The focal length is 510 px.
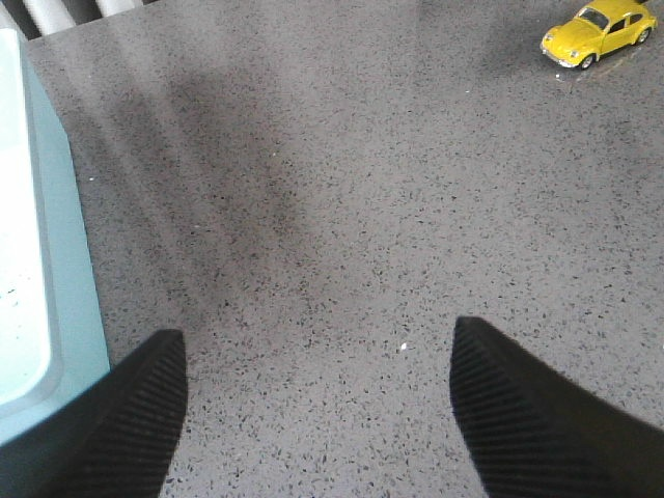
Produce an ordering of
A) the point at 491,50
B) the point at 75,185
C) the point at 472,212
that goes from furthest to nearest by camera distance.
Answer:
the point at 491,50 → the point at 75,185 → the point at 472,212

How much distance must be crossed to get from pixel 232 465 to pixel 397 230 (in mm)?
189

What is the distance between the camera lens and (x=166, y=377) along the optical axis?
10.1 cm

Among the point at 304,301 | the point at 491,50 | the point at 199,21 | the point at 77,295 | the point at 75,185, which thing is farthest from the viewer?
the point at 199,21

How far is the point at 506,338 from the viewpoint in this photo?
0.10m

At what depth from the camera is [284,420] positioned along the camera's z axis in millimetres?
300

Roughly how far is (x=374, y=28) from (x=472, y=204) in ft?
0.84

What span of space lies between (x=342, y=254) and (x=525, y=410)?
288mm

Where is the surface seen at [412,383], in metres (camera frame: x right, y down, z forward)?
(0.048, 0.095, 0.307)

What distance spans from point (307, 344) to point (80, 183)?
25.4 centimetres

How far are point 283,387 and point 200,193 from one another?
18.1 centimetres

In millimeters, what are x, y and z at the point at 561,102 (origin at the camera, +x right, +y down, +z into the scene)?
(196, -106, 439)

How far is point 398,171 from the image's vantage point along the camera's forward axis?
41.3 centimetres

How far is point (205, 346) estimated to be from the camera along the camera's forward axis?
1.094ft

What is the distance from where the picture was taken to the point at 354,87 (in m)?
0.48

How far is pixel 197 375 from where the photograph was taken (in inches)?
12.64

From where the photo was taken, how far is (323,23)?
556 millimetres

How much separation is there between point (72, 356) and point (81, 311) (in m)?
0.05

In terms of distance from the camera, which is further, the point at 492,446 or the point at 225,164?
the point at 225,164

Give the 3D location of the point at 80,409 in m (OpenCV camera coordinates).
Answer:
(-0.039, 0.028, 0.079)

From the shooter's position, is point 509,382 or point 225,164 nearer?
point 509,382

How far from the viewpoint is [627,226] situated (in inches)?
13.96
